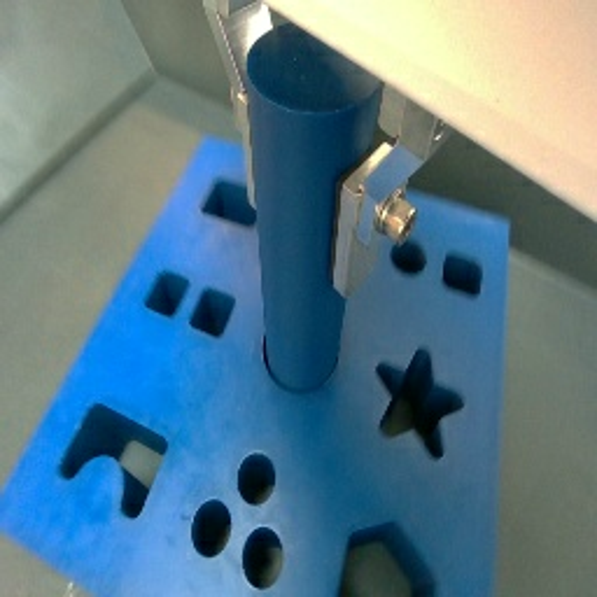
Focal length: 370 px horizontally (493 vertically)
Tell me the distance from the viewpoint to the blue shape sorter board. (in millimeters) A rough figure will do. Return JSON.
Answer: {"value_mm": 181}
